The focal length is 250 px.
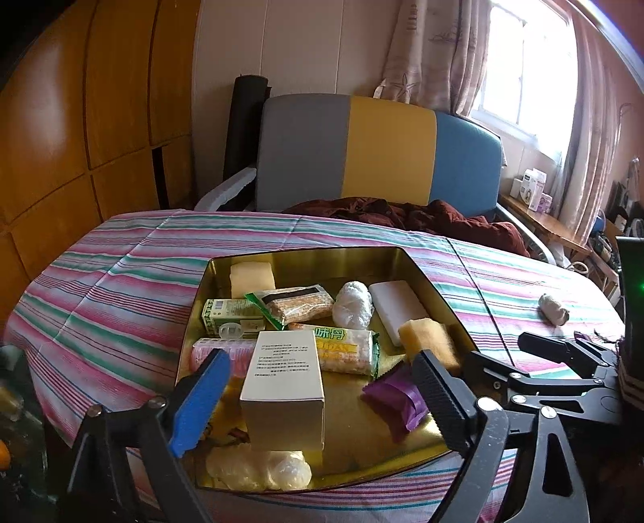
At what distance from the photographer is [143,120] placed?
693 mm

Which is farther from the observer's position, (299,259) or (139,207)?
(139,207)

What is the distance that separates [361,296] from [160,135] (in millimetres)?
1219

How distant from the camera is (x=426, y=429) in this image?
0.191 m

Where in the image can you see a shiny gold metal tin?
[427, 278]

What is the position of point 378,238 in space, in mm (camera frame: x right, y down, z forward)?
(119, -87, 483)

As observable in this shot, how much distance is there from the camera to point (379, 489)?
14.5cm

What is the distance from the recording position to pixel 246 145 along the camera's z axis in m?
1.000

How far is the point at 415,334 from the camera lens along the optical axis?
0.707 feet

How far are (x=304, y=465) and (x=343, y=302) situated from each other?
184 millimetres

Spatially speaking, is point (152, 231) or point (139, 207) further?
point (139, 207)

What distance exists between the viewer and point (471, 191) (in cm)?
91.2

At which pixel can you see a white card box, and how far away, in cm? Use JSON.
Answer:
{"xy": [284, 386], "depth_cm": 14.0}

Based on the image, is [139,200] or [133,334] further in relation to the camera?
[139,200]

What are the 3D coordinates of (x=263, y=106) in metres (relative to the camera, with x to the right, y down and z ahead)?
(-0.252, -0.783, 0.876)

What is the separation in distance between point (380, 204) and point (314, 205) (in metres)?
0.213

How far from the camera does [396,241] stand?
48.2 centimetres

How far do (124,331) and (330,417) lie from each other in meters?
0.287

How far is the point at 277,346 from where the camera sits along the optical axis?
0.192 metres
